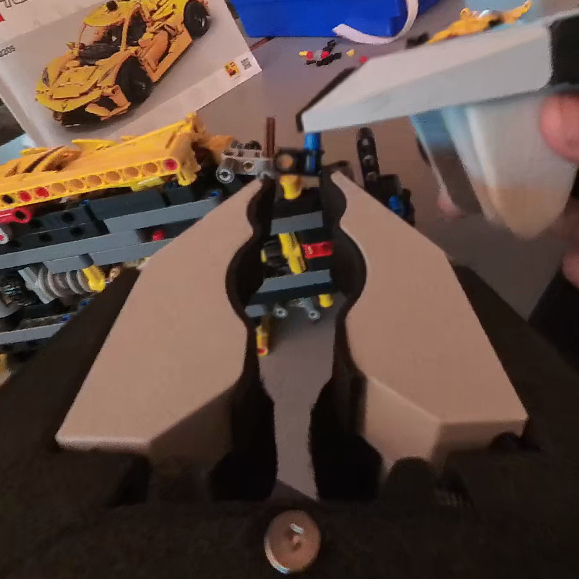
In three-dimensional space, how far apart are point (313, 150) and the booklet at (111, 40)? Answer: The distance is about 41.2 centimeters.
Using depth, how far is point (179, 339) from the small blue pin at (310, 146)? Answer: Around 8.2 centimeters, point to point.
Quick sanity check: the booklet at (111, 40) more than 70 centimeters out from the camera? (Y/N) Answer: N.
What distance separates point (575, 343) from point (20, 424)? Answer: Roughly 18.8 centimeters.
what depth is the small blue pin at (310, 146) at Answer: Maybe 13.8 centimeters.
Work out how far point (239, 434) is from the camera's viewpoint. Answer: Maybe 7.9 centimeters.
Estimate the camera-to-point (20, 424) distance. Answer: I'd say 7.0 centimeters.
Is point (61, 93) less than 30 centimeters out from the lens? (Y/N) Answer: N.
